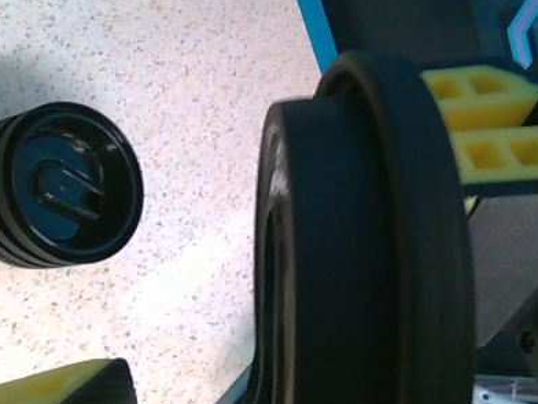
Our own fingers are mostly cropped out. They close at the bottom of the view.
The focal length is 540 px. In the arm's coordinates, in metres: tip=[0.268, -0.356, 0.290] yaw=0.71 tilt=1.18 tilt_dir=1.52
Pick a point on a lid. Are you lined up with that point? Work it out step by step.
Lid: at (363, 275)
Spot straight below the gripper: left of the picture
Gap right in the picture ~ -0.025 m (as if seen from straight overhead; perspective puts the point's pixel right of the landing spot)
Gap up in the picture ~ 0.016 m
Picture right, in the arm's axes = (cos(yaw), sin(yaw)) = (cos(0.71), sin(0.71)) = (0.758, 0.652)
Picture up, in the arm's axes = (-sin(yaw), cos(yaw)) = (-0.652, 0.758)
Move = gap right * picture right + gap up * picture up = -0.025 * (0.758, 0.652) + 0.016 * (-0.652, 0.758) = (-0.029, -0.004) m
Goal = tip + move = (0.268, -0.356) + (-0.029, -0.004) = (0.239, -0.360) m
Length of the move = sqrt((-0.029)**2 + (-0.004)**2) = 0.029 m
Lined up (within 0.02 m)? 0.029 >= 0.02, so no
